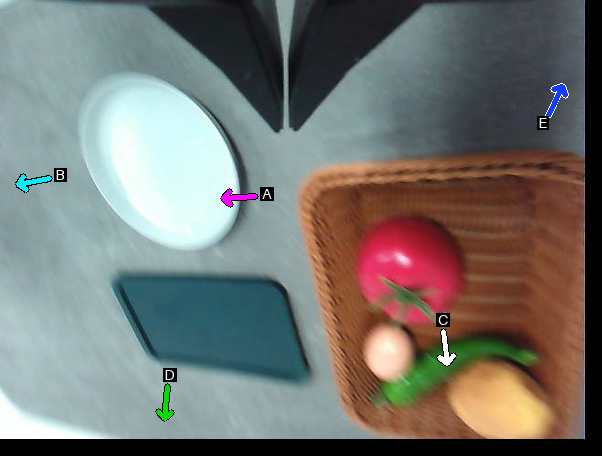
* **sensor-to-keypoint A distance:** 42 centimeters
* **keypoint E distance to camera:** 27 centimeters
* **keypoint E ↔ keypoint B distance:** 61 centimeters
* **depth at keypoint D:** 73 centimeters
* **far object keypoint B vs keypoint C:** Keypoint B
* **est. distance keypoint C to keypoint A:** 26 centimeters
